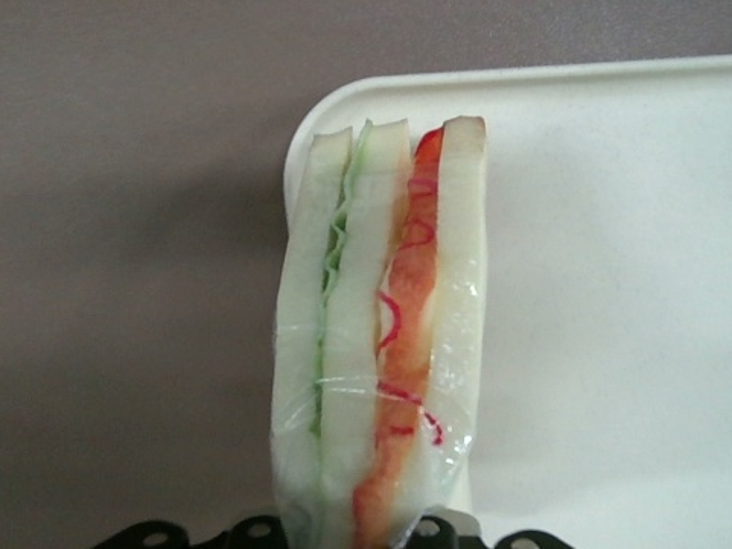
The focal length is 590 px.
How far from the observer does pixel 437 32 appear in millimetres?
190

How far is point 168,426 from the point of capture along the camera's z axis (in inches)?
9.46

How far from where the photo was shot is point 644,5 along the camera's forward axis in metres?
0.179

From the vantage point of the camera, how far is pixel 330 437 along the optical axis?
124 millimetres

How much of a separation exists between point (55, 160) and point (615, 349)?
21.0 cm

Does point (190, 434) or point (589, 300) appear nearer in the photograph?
point (589, 300)

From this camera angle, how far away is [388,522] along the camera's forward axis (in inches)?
4.59

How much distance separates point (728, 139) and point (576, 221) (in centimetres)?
5.5

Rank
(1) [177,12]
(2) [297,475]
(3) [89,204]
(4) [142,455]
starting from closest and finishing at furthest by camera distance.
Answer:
1. (2) [297,475]
2. (1) [177,12]
3. (3) [89,204]
4. (4) [142,455]

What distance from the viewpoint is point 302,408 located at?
130mm

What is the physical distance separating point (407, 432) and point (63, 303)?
0.166m

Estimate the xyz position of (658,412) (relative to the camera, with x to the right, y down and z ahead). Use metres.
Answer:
(0.108, 0.051, 0.208)

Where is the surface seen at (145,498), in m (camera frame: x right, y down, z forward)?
(-0.091, 0.093, 0.250)

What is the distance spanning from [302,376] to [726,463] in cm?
17.6

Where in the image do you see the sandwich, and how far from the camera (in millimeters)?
[381, 376], 128 millimeters

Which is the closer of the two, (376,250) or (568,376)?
(376,250)

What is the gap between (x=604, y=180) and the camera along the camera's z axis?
0.192m

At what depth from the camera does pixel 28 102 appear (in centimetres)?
21.5
